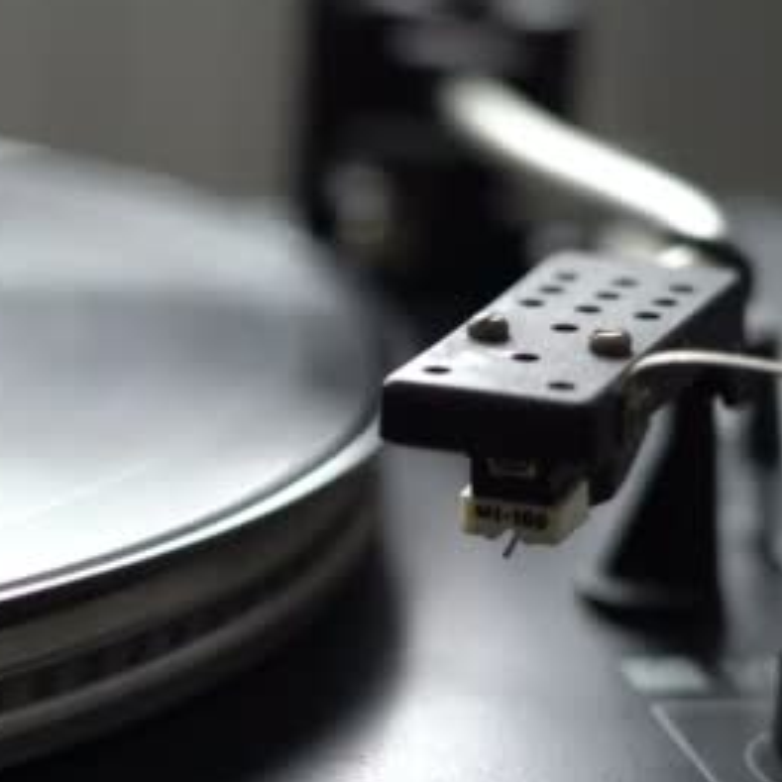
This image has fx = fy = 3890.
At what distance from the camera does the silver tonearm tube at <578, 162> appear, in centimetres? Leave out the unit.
51.1
